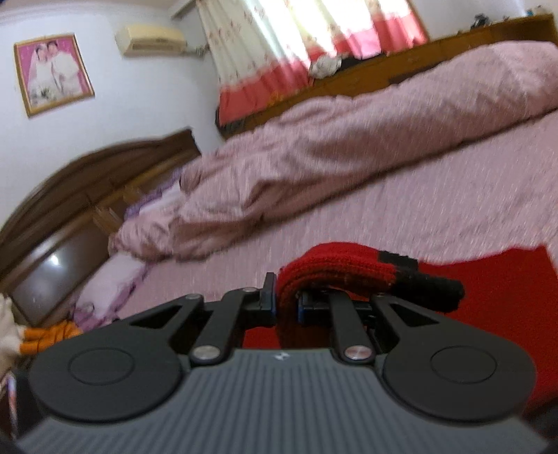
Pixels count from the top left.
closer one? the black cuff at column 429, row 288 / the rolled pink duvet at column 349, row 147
The black cuff is nearer.
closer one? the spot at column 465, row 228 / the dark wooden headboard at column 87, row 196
The spot at column 465, row 228 is nearer.
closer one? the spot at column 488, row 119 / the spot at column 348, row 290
The spot at column 348, row 290 is nearer.
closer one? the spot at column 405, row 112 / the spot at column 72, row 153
The spot at column 405, row 112 is nearer.
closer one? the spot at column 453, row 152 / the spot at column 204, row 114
The spot at column 453, row 152 is nearer.
